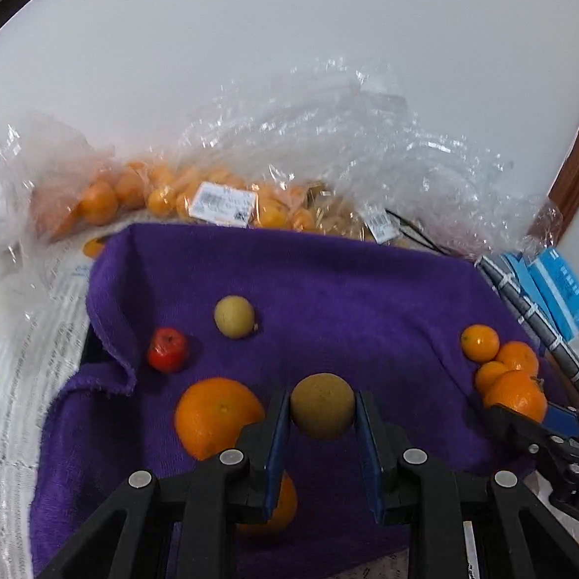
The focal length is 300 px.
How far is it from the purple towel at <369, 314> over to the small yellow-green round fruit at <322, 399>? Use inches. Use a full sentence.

The segment joining the purple towel at <369, 314> and the small yellow-green round fruit at <322, 399> has a length of 5 inches.

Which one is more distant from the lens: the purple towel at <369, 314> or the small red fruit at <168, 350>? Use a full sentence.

Checking the purple towel at <369, 314> against the small red fruit at <168, 350>, the farther from the camera turns out to be the purple towel.

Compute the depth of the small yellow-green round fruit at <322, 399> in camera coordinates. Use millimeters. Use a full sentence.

In camera coordinates, the small yellow-green round fruit at <322, 399> has a depth of 108 millimeters.

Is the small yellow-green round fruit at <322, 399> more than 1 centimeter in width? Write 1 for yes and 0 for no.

1

